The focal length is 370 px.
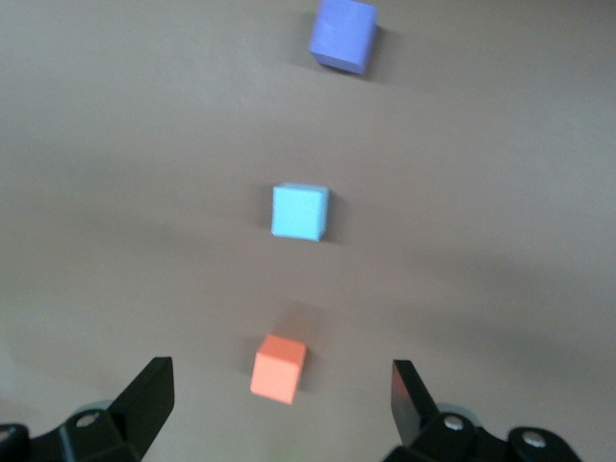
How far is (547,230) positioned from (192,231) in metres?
0.488

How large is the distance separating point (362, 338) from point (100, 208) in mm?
446

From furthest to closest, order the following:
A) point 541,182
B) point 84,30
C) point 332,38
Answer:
point 84,30 > point 541,182 > point 332,38

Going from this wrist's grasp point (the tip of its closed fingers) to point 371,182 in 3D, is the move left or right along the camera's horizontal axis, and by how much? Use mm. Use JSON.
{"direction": "right", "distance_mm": 92}

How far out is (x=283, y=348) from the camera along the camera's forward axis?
0.546 metres

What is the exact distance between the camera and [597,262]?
47.3 centimetres

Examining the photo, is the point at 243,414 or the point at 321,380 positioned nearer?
the point at 321,380

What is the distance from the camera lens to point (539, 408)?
20.79 inches

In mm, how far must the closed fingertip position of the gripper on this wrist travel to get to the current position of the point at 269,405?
495

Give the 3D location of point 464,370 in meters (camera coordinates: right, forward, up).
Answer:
(0.222, 0.534, -0.199)

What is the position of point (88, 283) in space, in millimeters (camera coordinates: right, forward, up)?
(-365, 607, -84)

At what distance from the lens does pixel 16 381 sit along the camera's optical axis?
67.8 cm

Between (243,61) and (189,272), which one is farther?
(189,272)

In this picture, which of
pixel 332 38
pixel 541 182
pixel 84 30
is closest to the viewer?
pixel 332 38

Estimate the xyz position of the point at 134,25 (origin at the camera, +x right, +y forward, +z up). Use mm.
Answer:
(-240, 502, 282)

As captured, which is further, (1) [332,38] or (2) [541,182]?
(2) [541,182]

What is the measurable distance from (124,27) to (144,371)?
20.94 inches

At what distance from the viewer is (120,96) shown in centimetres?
52.8

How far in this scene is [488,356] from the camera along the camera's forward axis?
524 mm

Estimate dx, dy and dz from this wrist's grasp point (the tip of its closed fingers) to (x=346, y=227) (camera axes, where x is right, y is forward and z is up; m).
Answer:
(0.061, 0.353, 0.067)

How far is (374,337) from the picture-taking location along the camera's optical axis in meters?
0.546

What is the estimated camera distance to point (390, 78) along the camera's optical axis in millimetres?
465

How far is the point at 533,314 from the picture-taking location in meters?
0.500

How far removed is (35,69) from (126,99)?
5.85 inches

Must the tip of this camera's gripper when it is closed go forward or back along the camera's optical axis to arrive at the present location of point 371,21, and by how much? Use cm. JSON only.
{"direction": "forward", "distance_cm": 23.6}

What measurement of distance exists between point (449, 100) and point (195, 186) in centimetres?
36.1

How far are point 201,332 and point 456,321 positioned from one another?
387 mm
